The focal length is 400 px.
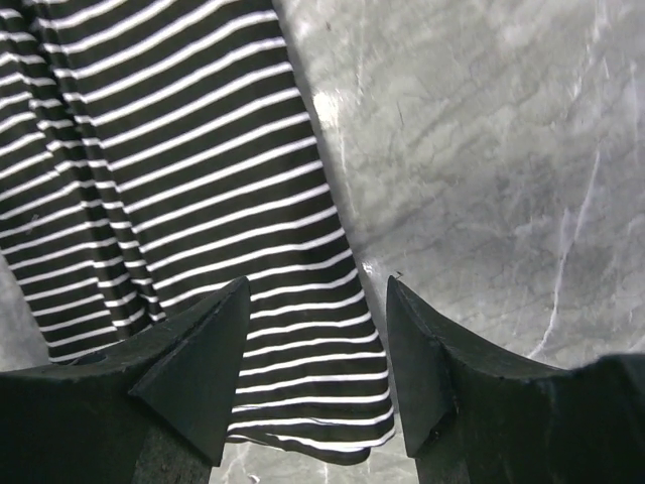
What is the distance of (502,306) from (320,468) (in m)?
0.138

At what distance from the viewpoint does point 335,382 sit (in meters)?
0.190

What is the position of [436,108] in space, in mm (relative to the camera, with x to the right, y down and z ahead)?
(40, -49, 147)

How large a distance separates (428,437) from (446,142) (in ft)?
0.347

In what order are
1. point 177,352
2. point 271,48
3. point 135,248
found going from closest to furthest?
point 177,352, point 271,48, point 135,248

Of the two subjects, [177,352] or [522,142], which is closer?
[177,352]

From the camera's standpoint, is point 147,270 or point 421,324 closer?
point 421,324

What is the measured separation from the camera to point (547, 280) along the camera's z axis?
0.511ft

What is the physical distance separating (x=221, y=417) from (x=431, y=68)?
136 mm

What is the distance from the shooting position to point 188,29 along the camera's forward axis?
0.156m

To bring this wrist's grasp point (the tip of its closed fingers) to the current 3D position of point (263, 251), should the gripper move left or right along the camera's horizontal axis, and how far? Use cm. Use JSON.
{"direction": "left", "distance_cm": 2.4}

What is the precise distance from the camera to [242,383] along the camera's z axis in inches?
8.08

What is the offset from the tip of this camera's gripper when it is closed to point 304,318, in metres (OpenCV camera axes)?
(-0.006, 0.017, 0.033)

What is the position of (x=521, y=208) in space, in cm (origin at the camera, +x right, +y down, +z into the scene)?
(7.3, -1.2, 15.0)

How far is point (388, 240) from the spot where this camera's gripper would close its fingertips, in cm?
4.0

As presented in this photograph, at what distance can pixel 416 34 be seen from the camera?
0.141m

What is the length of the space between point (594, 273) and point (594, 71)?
2.88 inches

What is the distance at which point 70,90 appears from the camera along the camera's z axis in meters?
0.178

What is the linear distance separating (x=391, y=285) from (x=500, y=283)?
53 mm

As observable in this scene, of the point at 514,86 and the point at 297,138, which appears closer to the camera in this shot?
the point at 514,86

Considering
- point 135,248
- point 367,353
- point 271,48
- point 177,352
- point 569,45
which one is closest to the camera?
point 177,352

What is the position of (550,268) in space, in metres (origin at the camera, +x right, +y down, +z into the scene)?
(0.086, 0.011, 0.154)

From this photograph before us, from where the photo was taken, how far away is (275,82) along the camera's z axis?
15.5 cm

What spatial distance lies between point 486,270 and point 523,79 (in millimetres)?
73

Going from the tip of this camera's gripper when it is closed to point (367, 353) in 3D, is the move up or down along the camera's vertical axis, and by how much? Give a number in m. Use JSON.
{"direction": "down", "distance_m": 0.032}

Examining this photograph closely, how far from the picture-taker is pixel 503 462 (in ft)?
0.181

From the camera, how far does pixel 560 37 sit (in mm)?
130
